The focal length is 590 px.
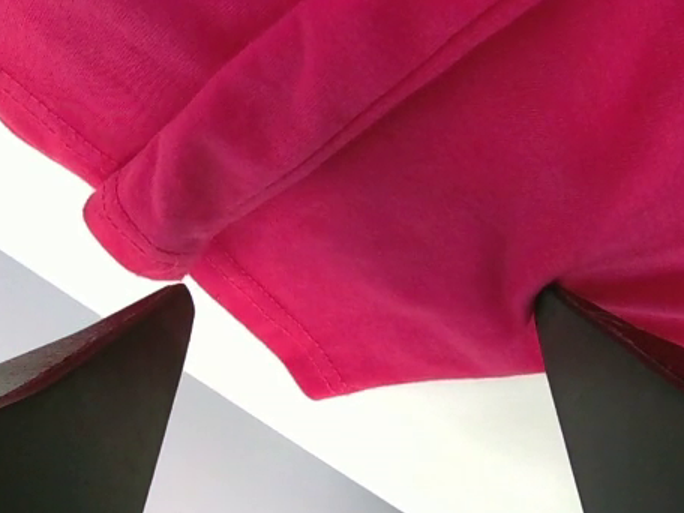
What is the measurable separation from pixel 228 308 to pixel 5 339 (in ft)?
0.697

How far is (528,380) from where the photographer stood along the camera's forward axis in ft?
0.611

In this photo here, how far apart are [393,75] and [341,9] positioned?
0.015 m

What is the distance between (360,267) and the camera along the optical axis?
0.158 m

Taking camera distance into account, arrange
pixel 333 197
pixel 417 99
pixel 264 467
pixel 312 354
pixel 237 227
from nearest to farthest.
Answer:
pixel 417 99 → pixel 333 197 → pixel 237 227 → pixel 312 354 → pixel 264 467

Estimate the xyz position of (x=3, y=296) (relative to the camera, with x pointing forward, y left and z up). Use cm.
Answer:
(34.6, 19.4, -2.3)

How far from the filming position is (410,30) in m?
0.103

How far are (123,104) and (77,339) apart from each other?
0.071 m

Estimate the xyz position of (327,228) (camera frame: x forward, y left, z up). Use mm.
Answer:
(152, 4, 7)

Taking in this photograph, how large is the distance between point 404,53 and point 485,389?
133 millimetres

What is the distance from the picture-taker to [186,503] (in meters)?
0.371

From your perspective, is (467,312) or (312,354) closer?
(467,312)

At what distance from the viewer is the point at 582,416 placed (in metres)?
0.118

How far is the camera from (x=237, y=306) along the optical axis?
0.193 metres

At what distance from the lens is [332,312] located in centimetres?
18.3

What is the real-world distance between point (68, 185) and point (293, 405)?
149 millimetres

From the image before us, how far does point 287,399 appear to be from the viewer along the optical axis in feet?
0.957

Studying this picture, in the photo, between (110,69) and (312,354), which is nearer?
(110,69)

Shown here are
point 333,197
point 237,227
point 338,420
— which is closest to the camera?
point 333,197

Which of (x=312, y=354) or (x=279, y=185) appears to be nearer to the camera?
(x=279, y=185)

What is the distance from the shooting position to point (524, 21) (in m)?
0.097

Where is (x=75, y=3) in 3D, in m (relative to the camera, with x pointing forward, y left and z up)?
(0.136, 0.062, 0.059)

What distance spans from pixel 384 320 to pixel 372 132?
2.61 inches
